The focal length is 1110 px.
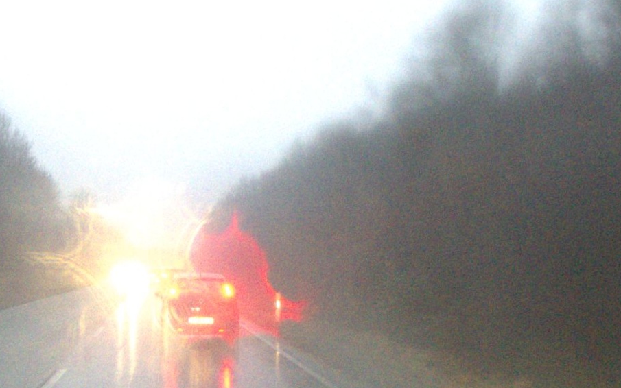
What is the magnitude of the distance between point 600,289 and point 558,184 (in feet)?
17.4

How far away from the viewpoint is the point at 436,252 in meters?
29.9

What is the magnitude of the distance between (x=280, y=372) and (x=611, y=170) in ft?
44.0

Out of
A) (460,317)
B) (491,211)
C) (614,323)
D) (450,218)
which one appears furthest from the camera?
(450,218)

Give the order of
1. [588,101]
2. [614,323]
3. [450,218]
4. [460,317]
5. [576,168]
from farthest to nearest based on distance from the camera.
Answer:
[450,218]
[460,317]
[588,101]
[576,168]
[614,323]

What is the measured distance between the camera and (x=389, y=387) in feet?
49.3

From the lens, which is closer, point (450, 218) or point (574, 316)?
point (574, 316)

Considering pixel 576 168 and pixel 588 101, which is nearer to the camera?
pixel 576 168

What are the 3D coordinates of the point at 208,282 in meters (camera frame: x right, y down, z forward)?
(-2.08, 1.71, 22.43)

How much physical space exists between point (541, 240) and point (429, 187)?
896cm

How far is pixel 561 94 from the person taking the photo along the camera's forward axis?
23810 mm

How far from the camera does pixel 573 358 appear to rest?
70.6ft

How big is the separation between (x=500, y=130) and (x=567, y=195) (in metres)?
6.67

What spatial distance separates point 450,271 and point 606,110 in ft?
28.9

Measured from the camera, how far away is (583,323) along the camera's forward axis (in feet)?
62.0

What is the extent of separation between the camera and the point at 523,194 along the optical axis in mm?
23070

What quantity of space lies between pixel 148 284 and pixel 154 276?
0.53 m

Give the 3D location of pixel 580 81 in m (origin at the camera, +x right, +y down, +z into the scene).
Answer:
(5.48, -2.17, 23.59)

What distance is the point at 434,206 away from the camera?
30.8 metres

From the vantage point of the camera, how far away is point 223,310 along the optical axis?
22299 millimetres

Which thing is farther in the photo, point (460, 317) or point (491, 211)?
point (460, 317)

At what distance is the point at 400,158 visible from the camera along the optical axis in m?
47.3

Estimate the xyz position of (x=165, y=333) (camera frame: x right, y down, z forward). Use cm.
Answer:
(-292, 267, 2206)
